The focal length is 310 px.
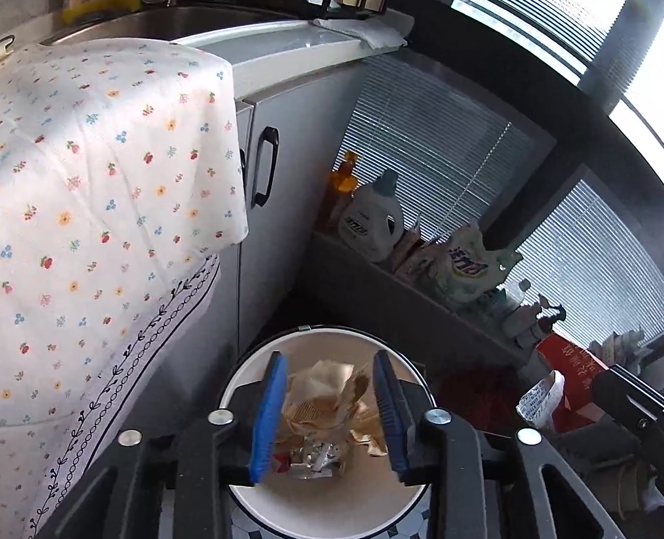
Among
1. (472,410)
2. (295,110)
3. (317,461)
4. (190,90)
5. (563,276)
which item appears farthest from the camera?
(472,410)

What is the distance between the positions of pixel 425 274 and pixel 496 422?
55.7 cm

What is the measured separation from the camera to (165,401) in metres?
0.46

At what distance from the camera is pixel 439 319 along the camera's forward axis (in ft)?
2.80

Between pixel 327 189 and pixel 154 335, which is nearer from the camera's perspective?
pixel 154 335

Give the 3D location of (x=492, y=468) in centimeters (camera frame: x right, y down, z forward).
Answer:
(4.3, 5.2, 6.1)

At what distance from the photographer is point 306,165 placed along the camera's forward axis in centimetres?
50.0

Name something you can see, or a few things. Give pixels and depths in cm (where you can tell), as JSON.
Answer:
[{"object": "flowered cloth", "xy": [52, 212]}, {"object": "round white trash bin", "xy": [253, 503], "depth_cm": 22.9}]

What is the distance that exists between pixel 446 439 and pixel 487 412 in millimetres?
993

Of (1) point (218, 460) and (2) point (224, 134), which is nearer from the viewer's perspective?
(1) point (218, 460)

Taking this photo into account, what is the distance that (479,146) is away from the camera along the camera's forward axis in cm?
61.9

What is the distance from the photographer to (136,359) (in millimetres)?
266

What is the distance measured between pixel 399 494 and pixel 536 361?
0.76 meters

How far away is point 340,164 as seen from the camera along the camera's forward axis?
0.72 meters

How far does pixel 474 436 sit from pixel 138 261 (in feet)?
0.74

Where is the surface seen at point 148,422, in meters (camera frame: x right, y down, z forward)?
(-0.318, 0.262, 0.419)

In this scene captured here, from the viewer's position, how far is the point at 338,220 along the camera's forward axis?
2.716 feet

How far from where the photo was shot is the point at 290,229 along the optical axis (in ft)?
2.08
